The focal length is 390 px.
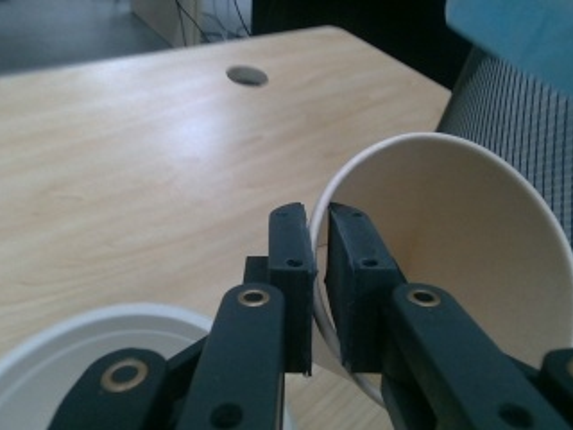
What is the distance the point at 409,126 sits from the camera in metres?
0.462

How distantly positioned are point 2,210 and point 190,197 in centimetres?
12.8

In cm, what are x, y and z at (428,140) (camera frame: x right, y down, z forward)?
(4.2, -2.2, 11.7)

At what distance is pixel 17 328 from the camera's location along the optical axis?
21.0cm

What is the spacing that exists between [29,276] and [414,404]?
0.244m

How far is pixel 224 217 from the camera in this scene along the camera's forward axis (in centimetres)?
30.1

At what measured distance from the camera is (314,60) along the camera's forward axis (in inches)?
21.12

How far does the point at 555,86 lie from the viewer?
127 mm

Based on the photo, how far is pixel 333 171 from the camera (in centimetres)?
37.1

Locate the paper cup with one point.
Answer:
(450, 260)

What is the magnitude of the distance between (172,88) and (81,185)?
0.169m

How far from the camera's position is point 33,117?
332 mm

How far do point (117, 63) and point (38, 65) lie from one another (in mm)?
1313

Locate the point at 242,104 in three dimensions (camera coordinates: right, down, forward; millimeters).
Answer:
(-48, -119, 417)

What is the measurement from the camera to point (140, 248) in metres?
0.264

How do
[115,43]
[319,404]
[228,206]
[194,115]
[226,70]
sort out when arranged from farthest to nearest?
[115,43] > [226,70] > [194,115] > [228,206] > [319,404]

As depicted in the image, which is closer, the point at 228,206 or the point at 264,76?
the point at 228,206

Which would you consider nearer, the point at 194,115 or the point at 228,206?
the point at 228,206
